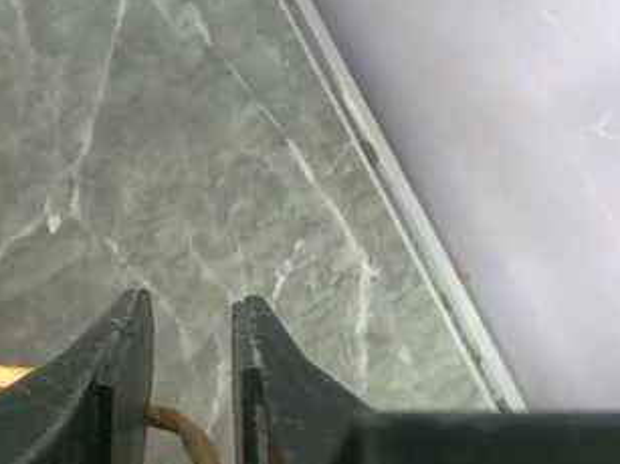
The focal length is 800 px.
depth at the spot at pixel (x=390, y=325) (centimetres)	50
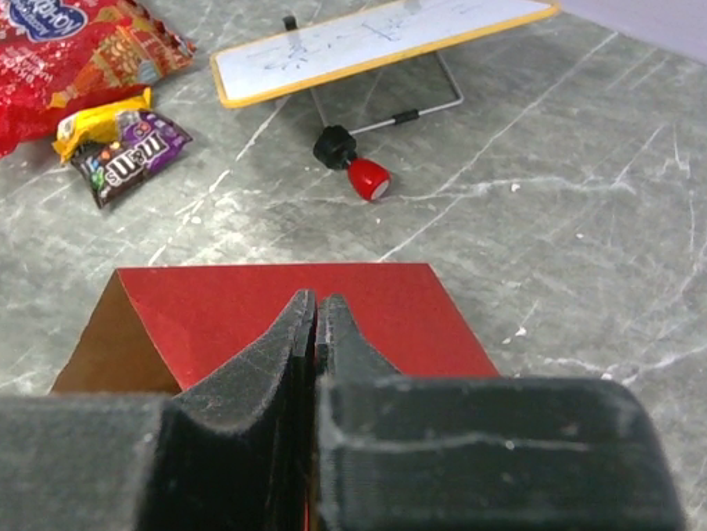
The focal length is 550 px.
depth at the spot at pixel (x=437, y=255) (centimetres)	51
